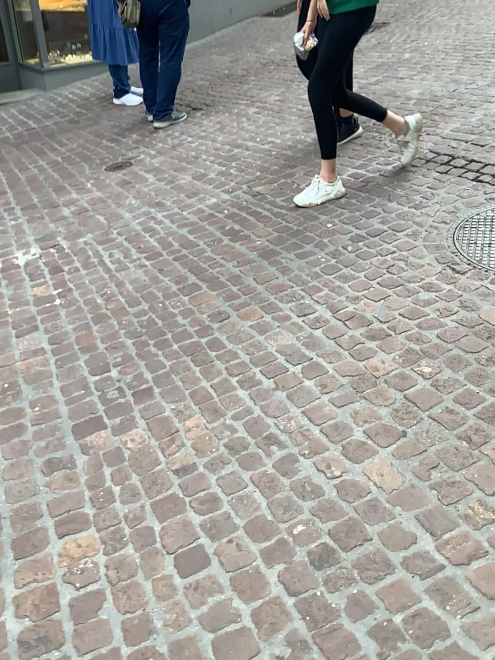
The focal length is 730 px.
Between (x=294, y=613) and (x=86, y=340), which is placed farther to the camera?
(x=86, y=340)

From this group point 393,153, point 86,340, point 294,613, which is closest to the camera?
point 294,613

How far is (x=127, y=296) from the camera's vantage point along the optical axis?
3.10 metres

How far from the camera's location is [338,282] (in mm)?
2963

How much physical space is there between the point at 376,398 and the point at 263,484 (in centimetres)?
49

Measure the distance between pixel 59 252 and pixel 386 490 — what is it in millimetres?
2276

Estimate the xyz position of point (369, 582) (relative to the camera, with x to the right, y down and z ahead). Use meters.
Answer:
(0.28, 0.59, 1.72)

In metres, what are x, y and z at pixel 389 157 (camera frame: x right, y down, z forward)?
(0.81, -0.98, 4.04)

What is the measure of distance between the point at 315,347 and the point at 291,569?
957 mm

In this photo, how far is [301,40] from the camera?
3406mm

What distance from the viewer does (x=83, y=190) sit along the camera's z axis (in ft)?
14.3

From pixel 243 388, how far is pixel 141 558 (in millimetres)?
715

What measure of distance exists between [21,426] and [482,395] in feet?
4.84

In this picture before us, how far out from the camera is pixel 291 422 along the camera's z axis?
2252 millimetres

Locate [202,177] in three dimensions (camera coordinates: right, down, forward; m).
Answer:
(-0.27, -0.90, 4.24)

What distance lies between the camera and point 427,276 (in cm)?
292

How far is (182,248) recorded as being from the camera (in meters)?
3.44

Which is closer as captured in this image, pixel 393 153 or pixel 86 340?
pixel 86 340

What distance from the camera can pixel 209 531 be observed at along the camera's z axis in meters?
1.93

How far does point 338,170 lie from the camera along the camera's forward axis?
3962 mm

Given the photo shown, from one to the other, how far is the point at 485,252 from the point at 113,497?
1852mm

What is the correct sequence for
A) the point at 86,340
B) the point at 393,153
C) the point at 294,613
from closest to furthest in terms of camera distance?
the point at 294,613 → the point at 86,340 → the point at 393,153
